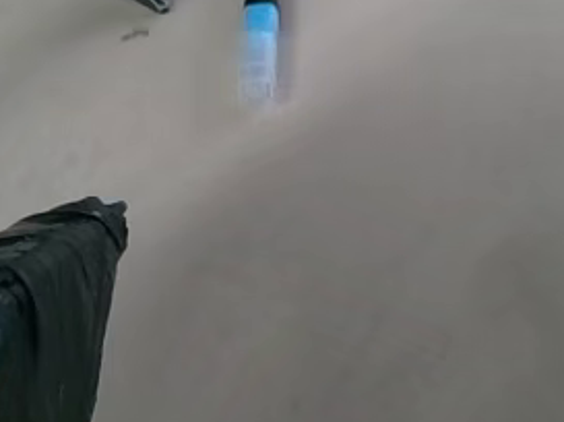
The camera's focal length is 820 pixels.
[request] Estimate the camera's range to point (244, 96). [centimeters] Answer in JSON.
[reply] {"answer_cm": 20.8}
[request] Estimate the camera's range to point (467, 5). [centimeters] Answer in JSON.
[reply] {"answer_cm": 22.1}
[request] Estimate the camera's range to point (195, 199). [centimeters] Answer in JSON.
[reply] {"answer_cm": 18.6}
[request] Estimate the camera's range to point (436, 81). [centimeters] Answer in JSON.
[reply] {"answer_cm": 20.1}
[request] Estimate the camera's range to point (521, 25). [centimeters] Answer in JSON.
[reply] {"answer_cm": 21.2}
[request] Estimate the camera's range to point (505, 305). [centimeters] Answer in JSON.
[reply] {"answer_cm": 15.3}
